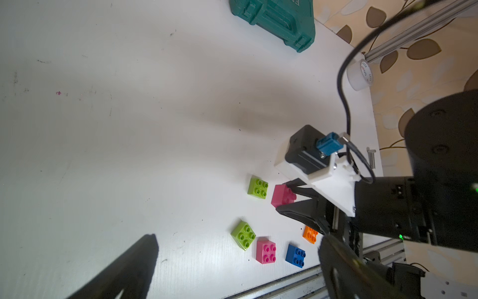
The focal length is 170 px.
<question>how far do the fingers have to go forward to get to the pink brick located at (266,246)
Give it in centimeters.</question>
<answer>I'd say 13.7 centimeters.</answer>
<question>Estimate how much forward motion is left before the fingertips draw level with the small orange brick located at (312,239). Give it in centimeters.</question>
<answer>That'd be 19.2 centimeters.</answer>
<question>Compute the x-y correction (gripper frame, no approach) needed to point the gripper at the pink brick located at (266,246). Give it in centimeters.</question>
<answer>Go 5.5 centimeters right and 20.3 centimeters down.</answer>
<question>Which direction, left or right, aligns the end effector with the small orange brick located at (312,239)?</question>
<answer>My answer: right.</answer>
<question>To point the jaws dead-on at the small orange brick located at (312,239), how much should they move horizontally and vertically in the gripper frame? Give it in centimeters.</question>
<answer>Move 17.5 centimeters right and 25.9 centimeters down.</answer>
